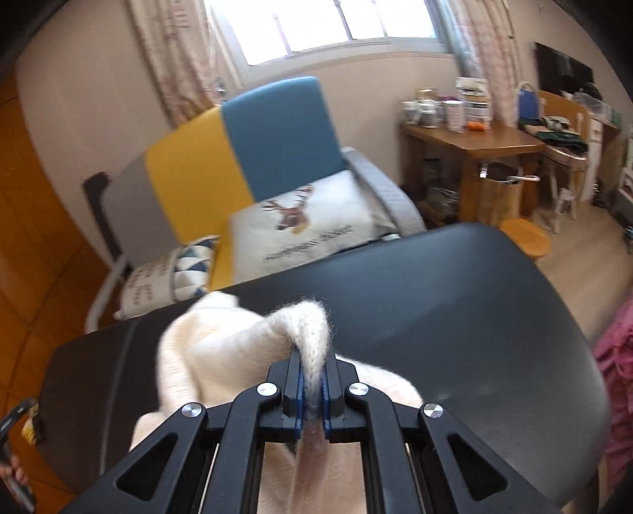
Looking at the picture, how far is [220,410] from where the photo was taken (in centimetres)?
6.7

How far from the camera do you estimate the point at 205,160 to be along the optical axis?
781 millimetres

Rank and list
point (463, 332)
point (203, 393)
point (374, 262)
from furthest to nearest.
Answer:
point (374, 262), point (463, 332), point (203, 393)

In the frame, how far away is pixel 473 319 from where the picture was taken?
28.8cm

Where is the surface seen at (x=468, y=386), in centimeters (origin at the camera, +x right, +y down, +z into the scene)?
(19.4, 13.8, 23.0)

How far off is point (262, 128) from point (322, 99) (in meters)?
0.244

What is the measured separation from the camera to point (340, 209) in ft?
2.324

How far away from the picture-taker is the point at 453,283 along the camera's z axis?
34.0cm

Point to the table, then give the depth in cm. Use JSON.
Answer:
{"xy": [455, 316], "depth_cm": 30.2}

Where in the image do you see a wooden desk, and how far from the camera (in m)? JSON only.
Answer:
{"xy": [475, 142], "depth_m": 0.633}

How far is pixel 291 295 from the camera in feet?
1.405

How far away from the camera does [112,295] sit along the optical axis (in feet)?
2.749

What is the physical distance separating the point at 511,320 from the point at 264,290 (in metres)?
0.432

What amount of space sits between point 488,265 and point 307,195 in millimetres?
584

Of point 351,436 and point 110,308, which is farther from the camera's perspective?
point 110,308

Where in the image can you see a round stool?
[524, 233]

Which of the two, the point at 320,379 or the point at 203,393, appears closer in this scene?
the point at 320,379

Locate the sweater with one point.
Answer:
[221, 347]

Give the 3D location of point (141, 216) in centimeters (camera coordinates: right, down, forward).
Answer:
(-76.0, -26.2, 86.8)

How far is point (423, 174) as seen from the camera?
3.533 feet

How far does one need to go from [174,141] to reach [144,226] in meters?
0.405
